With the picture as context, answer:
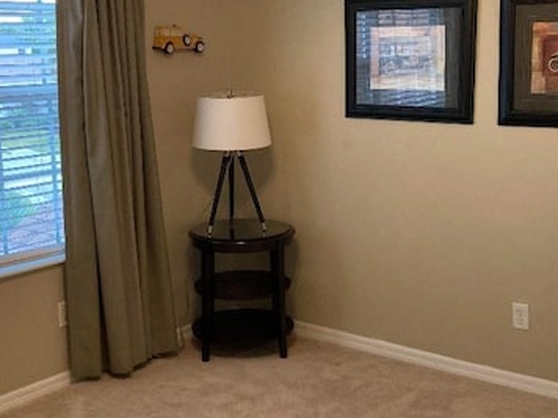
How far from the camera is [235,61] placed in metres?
4.19

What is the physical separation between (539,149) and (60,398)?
7.48 feet

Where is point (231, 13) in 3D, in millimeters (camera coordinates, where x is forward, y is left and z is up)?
(4144, 246, 1007)

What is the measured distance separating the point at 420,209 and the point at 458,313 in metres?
0.51

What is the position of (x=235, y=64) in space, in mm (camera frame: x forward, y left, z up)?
(4195, 224, 750)

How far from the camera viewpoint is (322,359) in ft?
12.8

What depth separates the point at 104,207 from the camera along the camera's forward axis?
11.5 feet

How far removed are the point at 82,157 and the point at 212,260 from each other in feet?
2.56

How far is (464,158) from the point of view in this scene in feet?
11.6

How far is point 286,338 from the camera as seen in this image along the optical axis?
3927 millimetres

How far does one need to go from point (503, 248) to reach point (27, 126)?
210cm

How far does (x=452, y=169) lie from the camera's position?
11.7 feet

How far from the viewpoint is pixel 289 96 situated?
4038mm

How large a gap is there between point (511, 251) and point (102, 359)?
1887 mm

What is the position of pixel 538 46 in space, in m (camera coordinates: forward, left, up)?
(3.22, -1.04, 0.65)

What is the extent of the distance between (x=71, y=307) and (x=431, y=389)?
1619mm

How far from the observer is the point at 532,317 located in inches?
137

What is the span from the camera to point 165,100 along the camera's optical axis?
3915 mm
